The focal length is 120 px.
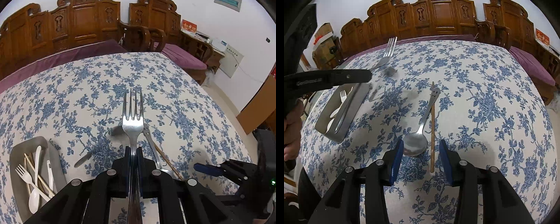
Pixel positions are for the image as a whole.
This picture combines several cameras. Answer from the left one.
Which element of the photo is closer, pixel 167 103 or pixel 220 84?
pixel 167 103

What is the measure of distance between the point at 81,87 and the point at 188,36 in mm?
1402

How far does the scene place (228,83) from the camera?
1.264m

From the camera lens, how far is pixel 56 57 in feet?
2.285

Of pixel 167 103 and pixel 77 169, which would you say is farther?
pixel 167 103

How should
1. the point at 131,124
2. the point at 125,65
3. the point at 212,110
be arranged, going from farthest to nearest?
1. the point at 125,65
2. the point at 212,110
3. the point at 131,124

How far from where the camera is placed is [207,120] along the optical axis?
0.335m

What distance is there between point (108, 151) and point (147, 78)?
0.297 m

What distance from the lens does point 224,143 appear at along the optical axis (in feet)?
0.941

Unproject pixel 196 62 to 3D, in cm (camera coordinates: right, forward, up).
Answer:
(55.2, 92.5, 47.8)

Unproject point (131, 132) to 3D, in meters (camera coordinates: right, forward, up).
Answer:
(-0.008, 0.139, -0.025)

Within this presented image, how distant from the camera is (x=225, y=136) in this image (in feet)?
1.010

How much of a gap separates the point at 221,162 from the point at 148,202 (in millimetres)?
234

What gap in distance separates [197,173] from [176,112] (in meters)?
0.183

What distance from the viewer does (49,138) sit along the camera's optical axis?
213 mm

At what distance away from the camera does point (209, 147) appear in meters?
0.271

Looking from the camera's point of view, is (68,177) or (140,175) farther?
(68,177)

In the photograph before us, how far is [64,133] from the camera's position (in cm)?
23.0

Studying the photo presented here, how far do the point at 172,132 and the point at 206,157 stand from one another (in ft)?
0.396

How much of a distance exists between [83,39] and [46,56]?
38.9cm

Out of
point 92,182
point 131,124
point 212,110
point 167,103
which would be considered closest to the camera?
point 92,182

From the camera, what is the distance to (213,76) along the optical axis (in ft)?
4.636

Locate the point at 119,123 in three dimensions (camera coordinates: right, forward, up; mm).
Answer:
(-45, 275, -27)
